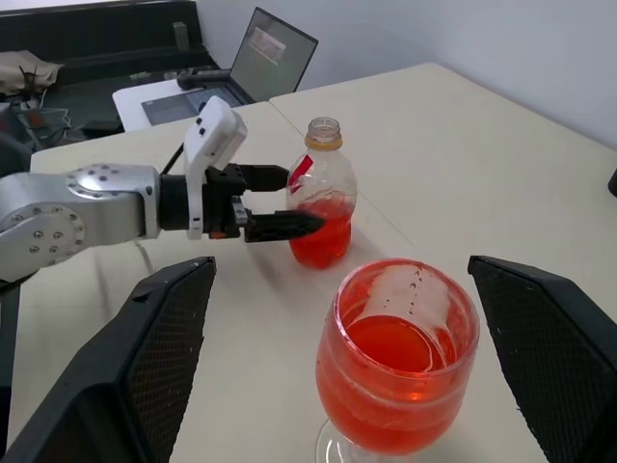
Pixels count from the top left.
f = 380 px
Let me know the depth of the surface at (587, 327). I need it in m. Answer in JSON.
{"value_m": 0.064}
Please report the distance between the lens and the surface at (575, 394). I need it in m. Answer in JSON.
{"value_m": 0.065}
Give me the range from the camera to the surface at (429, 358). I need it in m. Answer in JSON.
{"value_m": 0.185}
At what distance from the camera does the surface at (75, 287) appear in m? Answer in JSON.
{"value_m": 0.382}
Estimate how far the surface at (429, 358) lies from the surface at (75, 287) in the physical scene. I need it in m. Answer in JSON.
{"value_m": 0.352}
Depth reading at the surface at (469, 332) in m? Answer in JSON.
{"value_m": 0.161}
